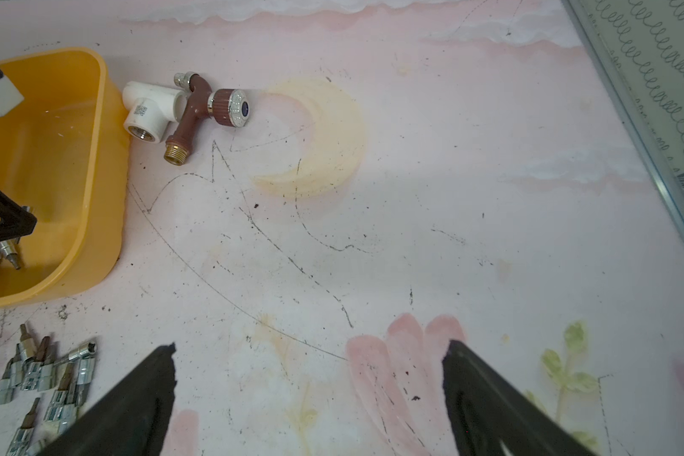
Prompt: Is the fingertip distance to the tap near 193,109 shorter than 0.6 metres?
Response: Yes

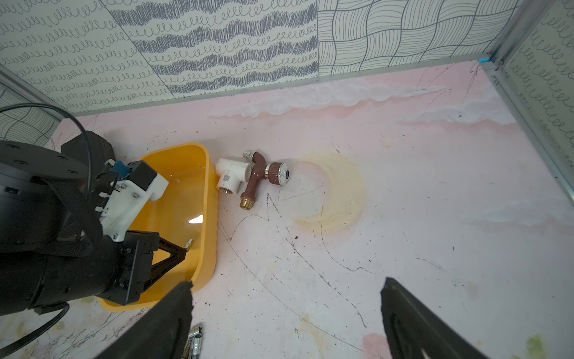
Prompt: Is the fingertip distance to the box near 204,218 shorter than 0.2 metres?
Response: No

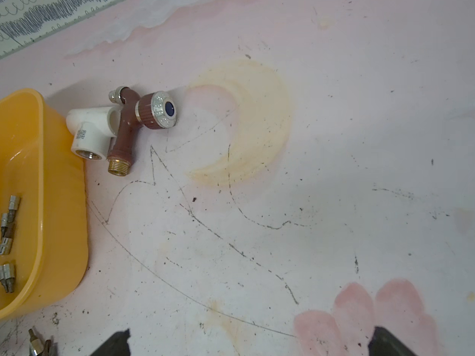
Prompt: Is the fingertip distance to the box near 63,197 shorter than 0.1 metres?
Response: No

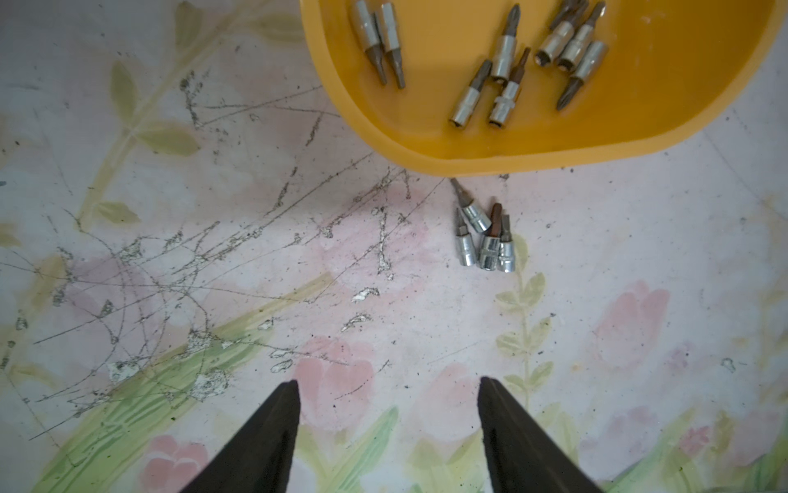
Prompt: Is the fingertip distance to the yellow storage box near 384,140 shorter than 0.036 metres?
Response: No

